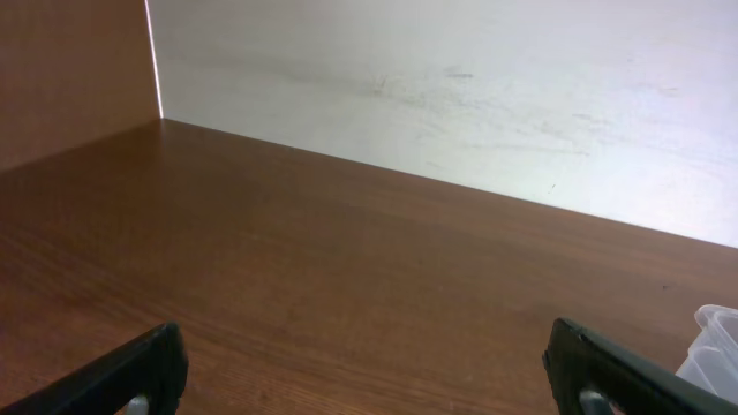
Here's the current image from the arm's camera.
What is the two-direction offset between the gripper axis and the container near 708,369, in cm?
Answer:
Go 21.8 cm to the right and 12.6 cm down.
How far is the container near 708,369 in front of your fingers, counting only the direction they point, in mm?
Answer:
The container near 708,369: 99 mm.
